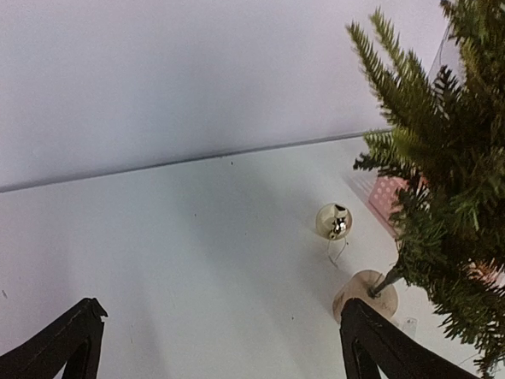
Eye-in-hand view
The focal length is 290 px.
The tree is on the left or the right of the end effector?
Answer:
Right
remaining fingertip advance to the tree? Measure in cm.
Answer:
8.3 centimeters
